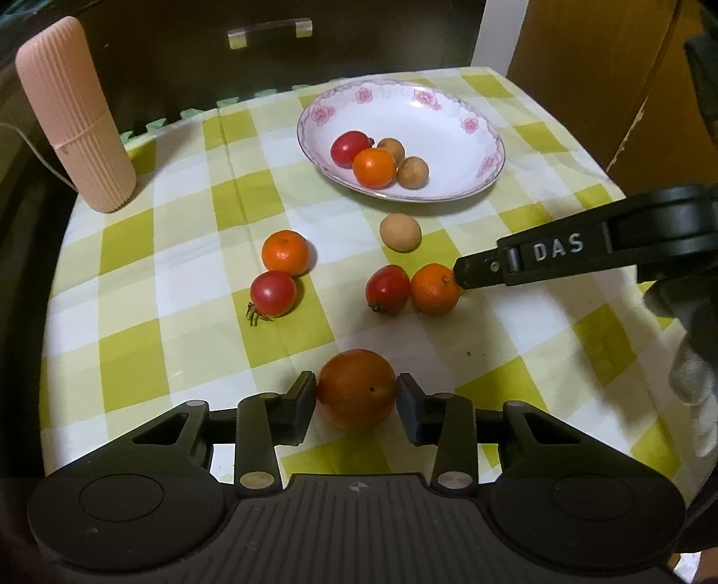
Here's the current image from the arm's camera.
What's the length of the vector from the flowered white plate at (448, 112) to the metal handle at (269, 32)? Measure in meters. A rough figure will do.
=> 0.21
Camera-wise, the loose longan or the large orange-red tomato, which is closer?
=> large orange-red tomato
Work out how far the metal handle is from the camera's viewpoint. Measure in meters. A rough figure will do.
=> 0.26
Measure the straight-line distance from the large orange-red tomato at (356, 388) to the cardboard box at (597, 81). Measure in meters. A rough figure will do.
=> 0.88
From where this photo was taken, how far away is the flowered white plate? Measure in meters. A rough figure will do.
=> 0.30
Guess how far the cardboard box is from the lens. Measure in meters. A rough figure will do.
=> 0.50
